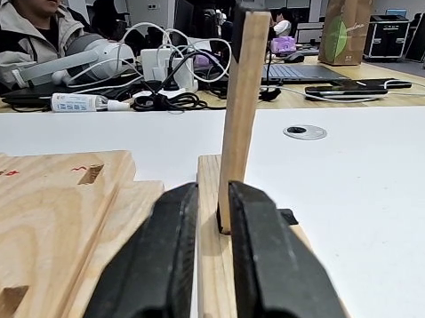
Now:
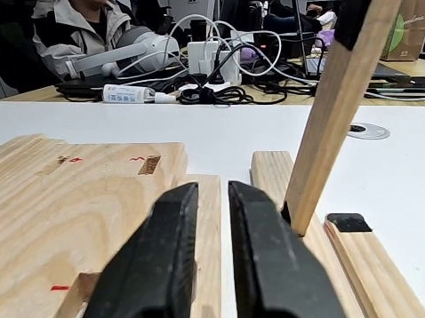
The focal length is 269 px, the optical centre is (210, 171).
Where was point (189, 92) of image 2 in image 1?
[143, 99]
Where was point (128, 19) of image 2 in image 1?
[81, 26]
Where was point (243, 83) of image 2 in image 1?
[199, 89]
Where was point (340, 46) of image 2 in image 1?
[234, 60]
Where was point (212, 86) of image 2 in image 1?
[167, 93]
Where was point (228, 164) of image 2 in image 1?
[174, 170]
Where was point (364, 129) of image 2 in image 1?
[304, 130]
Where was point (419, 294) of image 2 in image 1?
[335, 277]
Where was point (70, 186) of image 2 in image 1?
[3, 201]
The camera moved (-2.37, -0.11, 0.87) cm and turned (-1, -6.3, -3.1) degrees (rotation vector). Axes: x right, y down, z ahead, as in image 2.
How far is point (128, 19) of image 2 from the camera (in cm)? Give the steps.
Same point in image 1: (81, 26)
Lens distortion: small
Without the rotation = (81, 26) rotated by (1, 6.3, 3.1) degrees = (122, 21)
Parallax in x = 122 − 128 = -6 px, too small to triangulate
Depth by eye ≈ 117.9 cm
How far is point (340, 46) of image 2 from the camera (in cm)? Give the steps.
Same point in image 1: (234, 60)
Lens distortion: small
Without the rotation = (234, 60) rotated by (1, 6.3, 3.1) degrees = (271, 55)
Parallax in x = 271 − 340 = -69 px
Pixels from centre = 271 − 210 = 61 px
Depth = (focal length × move right − pixels from centre × move ahead) / parallax = (269 × (-2.37) − 61 × 0.87) / (-69) = (-637.53 − 53.07) / (-69) = -690.6 / (-69) = 10.0 cm
